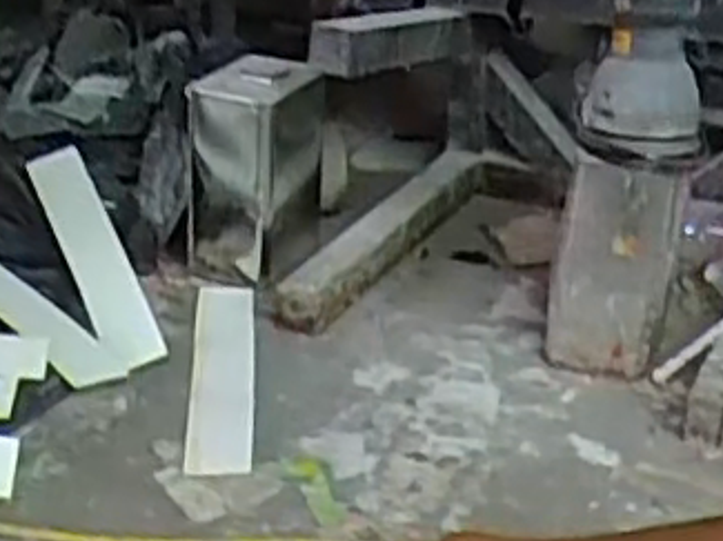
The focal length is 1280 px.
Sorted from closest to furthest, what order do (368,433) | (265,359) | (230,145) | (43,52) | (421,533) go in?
1. (421,533)
2. (368,433)
3. (265,359)
4. (230,145)
5. (43,52)

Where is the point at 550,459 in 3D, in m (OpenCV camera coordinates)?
(0.177, 0.177, 1.200)

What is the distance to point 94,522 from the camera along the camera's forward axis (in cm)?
108.9

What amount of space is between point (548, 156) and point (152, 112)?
536mm

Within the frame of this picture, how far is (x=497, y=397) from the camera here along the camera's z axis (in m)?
1.287

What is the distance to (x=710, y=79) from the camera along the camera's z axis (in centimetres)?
185.9

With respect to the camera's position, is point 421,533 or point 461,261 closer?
point 421,533

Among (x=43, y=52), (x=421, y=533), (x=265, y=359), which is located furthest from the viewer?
(x=43, y=52)

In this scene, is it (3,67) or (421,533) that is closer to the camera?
(421,533)

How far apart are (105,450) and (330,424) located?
0.215 m

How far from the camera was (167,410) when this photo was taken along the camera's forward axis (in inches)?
48.68

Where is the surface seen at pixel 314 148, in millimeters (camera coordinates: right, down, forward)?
(-61, -158, 1658)

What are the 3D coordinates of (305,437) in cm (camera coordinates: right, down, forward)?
(-5.3, 15.9, 121.6)

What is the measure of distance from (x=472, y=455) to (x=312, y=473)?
153 mm

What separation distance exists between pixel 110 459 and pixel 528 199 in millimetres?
768

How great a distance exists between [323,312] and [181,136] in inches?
10.21

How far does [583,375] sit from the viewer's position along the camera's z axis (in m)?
1.311

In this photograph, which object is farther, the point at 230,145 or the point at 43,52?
the point at 43,52

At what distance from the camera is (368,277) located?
147.9 centimetres

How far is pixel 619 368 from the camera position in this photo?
129.7cm

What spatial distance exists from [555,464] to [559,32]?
0.719m

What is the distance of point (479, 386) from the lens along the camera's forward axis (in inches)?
51.37

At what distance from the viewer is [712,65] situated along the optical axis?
1.829 metres
